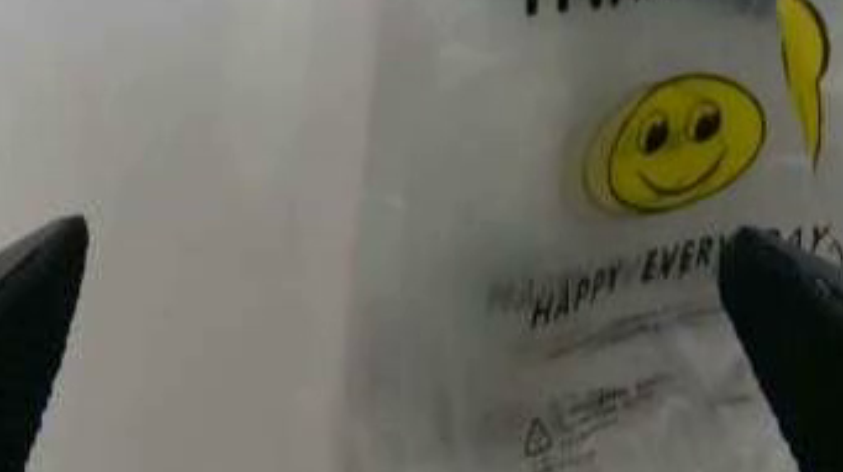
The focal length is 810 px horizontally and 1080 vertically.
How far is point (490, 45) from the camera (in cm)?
40.8
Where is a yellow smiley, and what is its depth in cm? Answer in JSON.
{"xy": [690, 134], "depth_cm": 47.2}
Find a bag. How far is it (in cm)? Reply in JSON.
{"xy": [584, 117], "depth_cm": 43.2}
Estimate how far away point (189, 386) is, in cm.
52.4
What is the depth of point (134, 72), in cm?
46.2
